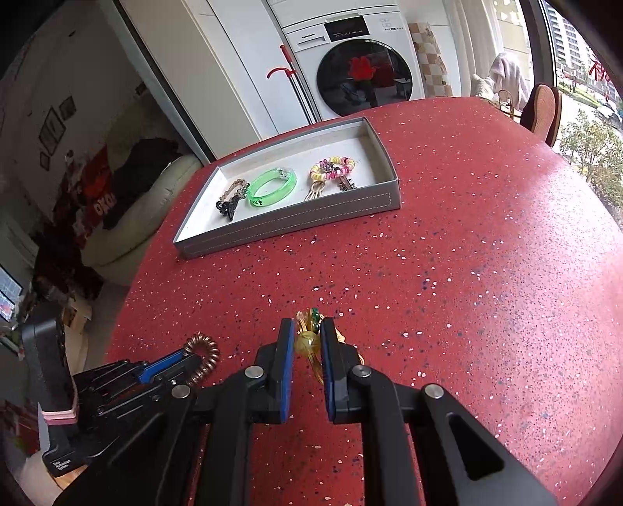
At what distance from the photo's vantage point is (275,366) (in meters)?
0.079

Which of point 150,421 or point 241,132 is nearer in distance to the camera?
point 150,421

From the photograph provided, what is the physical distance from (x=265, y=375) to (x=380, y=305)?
0.127m

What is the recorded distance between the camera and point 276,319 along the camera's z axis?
207 mm

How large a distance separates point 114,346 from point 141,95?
2.150 meters

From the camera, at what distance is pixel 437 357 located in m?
0.139

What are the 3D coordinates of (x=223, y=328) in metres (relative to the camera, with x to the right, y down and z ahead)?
(-0.081, 0.061, 0.223)

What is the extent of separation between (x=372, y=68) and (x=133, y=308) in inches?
52.46

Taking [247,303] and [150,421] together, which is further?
[247,303]

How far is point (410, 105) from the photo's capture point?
0.395 meters

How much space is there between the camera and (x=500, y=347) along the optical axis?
120 mm

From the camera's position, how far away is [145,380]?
0.529 ft

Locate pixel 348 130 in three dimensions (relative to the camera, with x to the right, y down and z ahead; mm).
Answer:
(73, -228, 352)

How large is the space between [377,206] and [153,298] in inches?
12.99

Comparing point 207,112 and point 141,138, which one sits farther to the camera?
point 141,138

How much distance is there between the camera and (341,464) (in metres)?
0.117

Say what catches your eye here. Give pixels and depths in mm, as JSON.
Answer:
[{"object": "yellow bead charm", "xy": [307, 343], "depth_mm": 118}]

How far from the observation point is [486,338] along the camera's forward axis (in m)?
0.130
